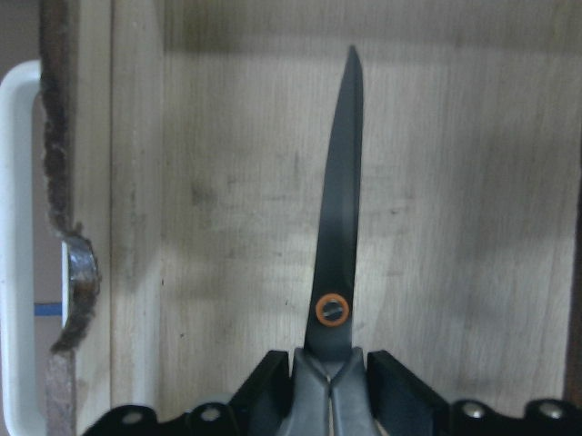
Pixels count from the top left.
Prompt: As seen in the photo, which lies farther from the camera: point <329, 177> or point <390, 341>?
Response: point <390, 341>

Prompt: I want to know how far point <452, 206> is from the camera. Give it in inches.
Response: 8.3 in

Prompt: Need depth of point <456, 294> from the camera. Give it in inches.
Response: 8.6 in

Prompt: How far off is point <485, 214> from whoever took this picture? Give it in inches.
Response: 8.4 in

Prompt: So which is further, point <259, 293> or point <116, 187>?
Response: point <259, 293>

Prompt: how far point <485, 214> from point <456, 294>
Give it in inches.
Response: 1.7 in

